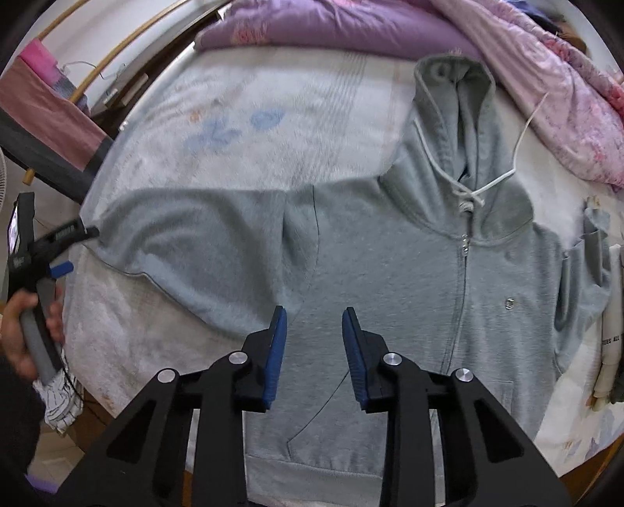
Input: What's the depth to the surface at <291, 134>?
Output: approx. 348mm
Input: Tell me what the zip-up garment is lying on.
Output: The zip-up garment is lying on a bed covered with a pale patterned sheet.
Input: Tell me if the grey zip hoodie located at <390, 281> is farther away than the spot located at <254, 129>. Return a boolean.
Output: false
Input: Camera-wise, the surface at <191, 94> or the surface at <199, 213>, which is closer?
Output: the surface at <199, 213>
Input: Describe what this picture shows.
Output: A grey zip-up hoodie is spread out on a bed with a pale patterned sheet, with black and blue gripper jaws in front and a hand holding another gripper at the left by one sleeve.
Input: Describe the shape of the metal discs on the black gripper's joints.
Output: Small and round
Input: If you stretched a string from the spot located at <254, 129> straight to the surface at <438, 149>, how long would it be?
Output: approx. 298mm
